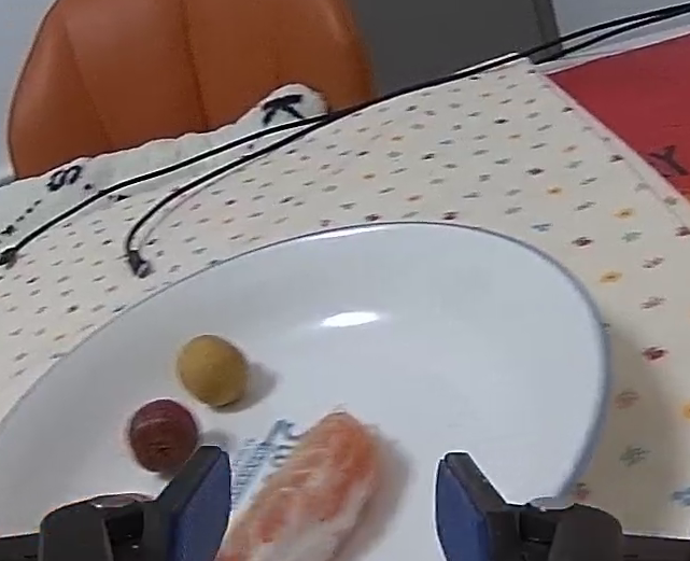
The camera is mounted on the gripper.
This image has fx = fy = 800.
Prompt: From where the camera stands, is pixel x=68, y=474 or pixel x=337, y=174 closer?
Response: pixel x=68, y=474

Prompt: How far is pixel x=99, y=124 from where the picture was taken? I need it in centimeters.
Response: about 94.7 cm

Prompt: How much extra depth does pixel x=111, y=38 have over pixel x=300, y=280? I need it in centimeters.
Response: about 60.8 cm

Prompt: Which is the more faraway one, pixel x=392, y=438 or pixel x=524, y=171?
Response: pixel x=524, y=171

Prompt: Measure how far pixel x=392, y=438 and pixel x=524, y=171 are from each other. I need it in centimeters.
Response: about 20.8 cm

Prompt: So how far is pixel x=68, y=474 from pixel x=111, y=38? I need it in centimeters.
Response: about 77.5 cm

